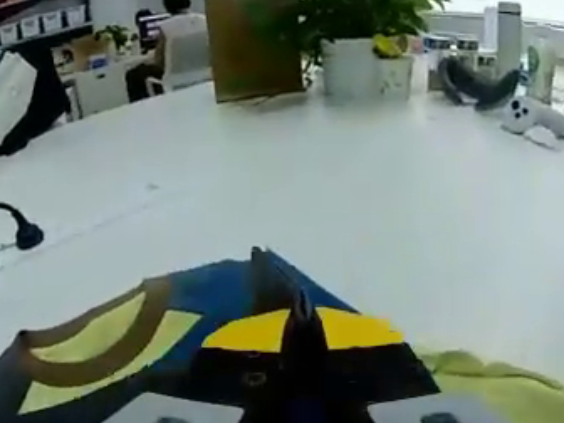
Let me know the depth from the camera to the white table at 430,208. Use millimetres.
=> 322
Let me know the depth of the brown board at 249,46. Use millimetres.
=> 726
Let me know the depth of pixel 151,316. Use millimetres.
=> 231
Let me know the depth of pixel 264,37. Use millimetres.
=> 696
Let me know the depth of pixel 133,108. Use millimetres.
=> 838
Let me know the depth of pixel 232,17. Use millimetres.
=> 687
